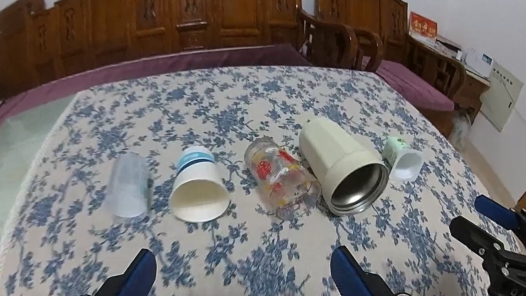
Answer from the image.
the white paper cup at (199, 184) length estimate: 9.2 centimetres
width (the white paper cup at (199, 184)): 6.4 centimetres
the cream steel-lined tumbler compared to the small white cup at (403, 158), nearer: the cream steel-lined tumbler
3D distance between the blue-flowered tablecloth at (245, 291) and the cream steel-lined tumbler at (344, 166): 18.0 centimetres
